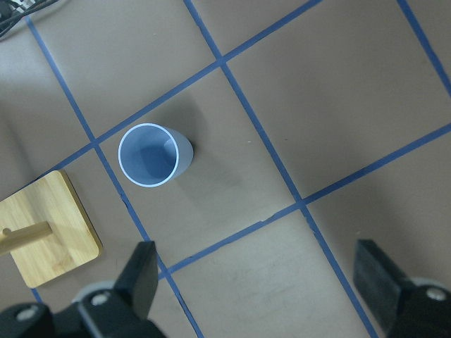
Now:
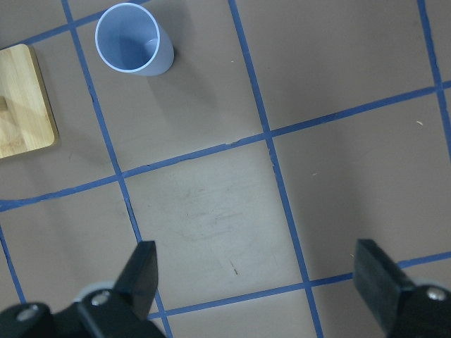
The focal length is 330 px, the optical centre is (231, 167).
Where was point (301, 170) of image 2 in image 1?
[344, 231]
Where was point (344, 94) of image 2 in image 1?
[368, 147]
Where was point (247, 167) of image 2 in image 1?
[288, 240]
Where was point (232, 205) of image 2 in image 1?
[282, 280]
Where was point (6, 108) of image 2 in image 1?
[51, 231]
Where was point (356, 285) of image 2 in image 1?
on the gripper
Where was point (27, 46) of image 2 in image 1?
[59, 172]
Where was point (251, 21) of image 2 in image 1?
[257, 100]
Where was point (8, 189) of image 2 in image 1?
[66, 304]
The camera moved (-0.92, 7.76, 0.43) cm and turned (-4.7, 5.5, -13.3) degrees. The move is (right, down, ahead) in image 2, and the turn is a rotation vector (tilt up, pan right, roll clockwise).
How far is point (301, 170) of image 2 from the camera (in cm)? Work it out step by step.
Same point in image 1: (344, 231)
Lens distortion: small
Without the rotation = (344, 231) rotated by (4.7, -5.5, 13.3) degrees = (295, 222)
Disparity in y = 222 - 170 = 52 px
Pixels from centre = 222 - 167 = 55 px
Depth = (focal length * move down - pixels from centre * move ahead) / disparity = (330 * 7.76 - 55 * 0.43) / 52 = (2560.8 - 23.65) / 52 = 2537.15 / 52 = 48.8 cm
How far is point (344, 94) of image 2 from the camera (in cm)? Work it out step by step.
Same point in image 1: (368, 147)
Lens distortion: small
Without the rotation = (368, 147) rotated by (4.7, -5.5, 13.3) degrees = (337, 149)
Disparity in y = 149 - 94 = 55 px
Pixels from centre = 149 - 167 = -18 px
Depth = (focal length * move down - pixels from centre * move ahead) / disparity = (330 * 7.76 - (-18) * 0.43) / 55 = (2560.8 - (-7.74)) / 55 = 2568.54 / 55 = 46.7 cm
